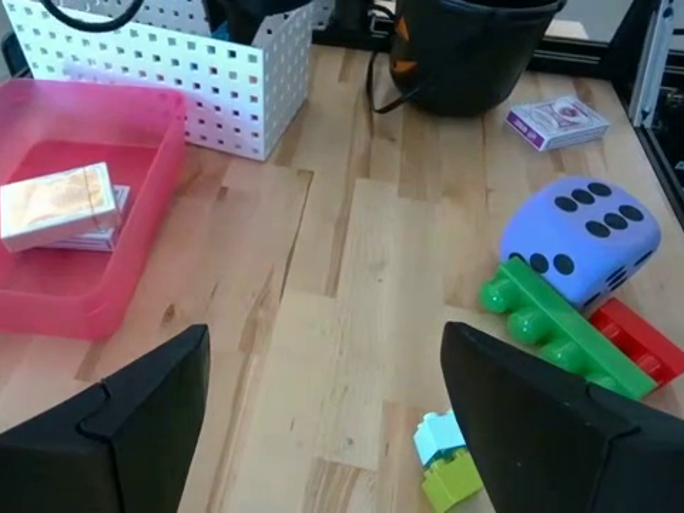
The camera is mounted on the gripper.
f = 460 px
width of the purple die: 92 millimetres
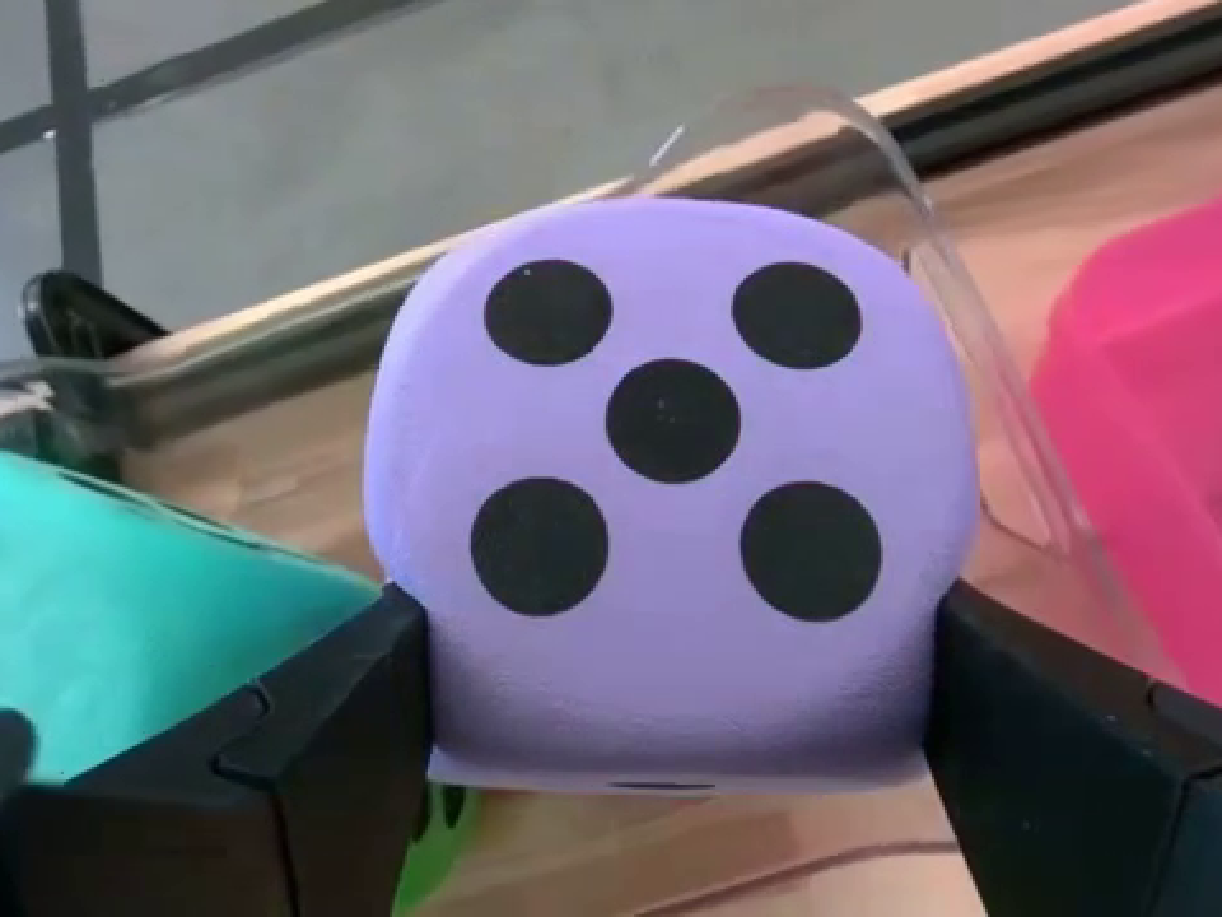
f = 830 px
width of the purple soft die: 74 millimetres
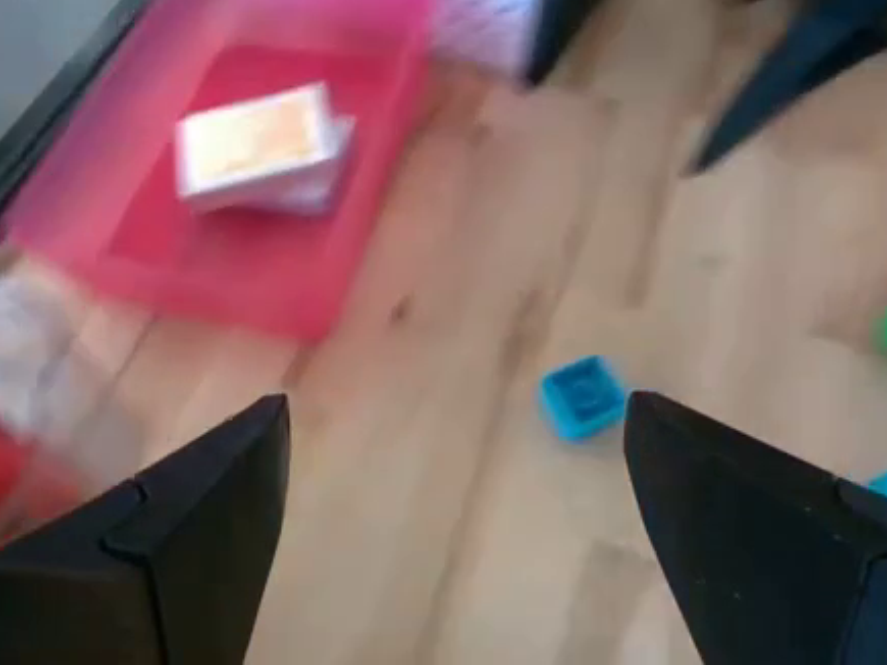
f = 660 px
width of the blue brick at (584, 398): 40 millimetres
